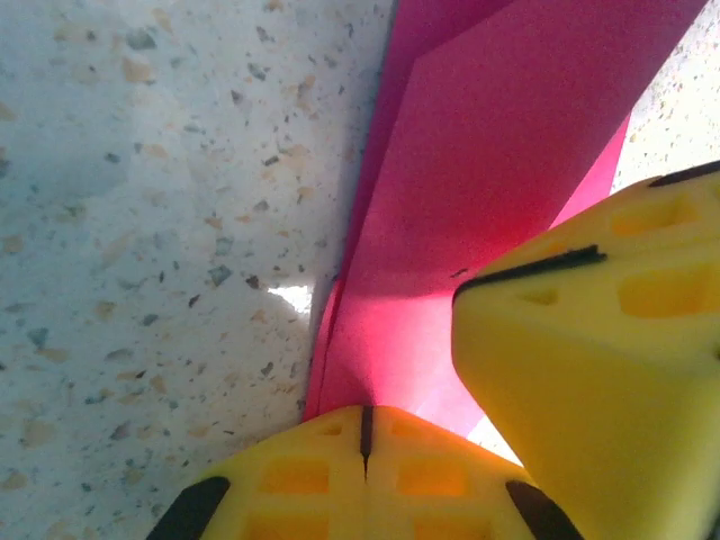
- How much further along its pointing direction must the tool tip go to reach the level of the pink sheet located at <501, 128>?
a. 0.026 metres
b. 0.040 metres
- a. 0.026 metres
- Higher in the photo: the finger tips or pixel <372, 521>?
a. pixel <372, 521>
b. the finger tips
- b. the finger tips
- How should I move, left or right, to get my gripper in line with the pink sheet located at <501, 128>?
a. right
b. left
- a. right
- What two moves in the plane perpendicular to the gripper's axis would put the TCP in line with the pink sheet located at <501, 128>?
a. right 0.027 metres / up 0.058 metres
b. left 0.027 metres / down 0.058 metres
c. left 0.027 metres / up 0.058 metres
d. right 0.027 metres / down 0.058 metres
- a. right 0.027 metres / up 0.058 metres
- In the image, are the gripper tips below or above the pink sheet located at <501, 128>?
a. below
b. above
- a. below
